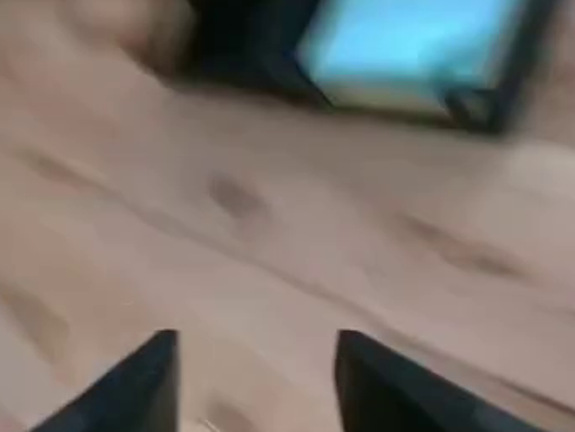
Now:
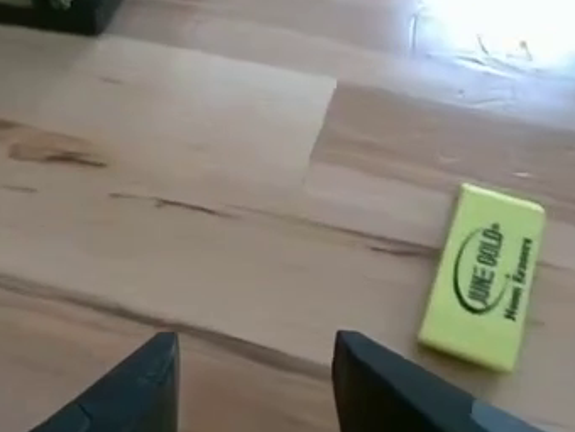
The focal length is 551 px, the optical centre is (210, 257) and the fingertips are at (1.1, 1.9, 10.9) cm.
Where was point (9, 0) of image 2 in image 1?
[422, 110]
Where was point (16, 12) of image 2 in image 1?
[428, 119]
